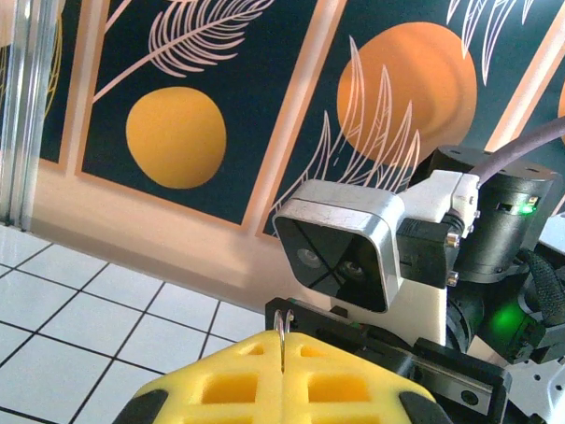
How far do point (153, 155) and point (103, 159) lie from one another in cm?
9.4

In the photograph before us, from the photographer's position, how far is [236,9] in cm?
57.7

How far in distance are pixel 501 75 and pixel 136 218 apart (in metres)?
0.675

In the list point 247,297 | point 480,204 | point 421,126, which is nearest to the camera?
point 480,204

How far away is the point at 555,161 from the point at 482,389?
0.661 meters

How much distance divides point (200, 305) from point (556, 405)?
473 mm

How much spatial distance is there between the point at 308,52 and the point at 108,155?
39.1cm

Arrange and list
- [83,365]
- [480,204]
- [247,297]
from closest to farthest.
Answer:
[480,204], [83,365], [247,297]

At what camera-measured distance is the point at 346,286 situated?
0.144 meters

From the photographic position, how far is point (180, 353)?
49.4cm

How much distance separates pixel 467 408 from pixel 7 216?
782 millimetres

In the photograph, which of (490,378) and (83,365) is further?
(83,365)

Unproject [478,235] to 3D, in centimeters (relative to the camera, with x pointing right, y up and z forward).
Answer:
(9.8, -1.2, 18.6)

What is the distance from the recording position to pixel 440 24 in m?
0.576

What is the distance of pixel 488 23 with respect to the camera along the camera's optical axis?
575mm

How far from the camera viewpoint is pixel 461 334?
193 mm

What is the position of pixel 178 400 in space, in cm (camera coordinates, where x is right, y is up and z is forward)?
(-1.7, -3.2, 6.1)

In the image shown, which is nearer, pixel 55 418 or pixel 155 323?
pixel 55 418

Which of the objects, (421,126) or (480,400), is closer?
(480,400)

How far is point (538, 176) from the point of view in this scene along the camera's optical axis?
18.1 centimetres

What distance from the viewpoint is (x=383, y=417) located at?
0.058 m

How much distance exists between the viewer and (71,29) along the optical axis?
0.590 meters

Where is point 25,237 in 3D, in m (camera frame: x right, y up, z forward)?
(-0.430, -0.043, 0.604)
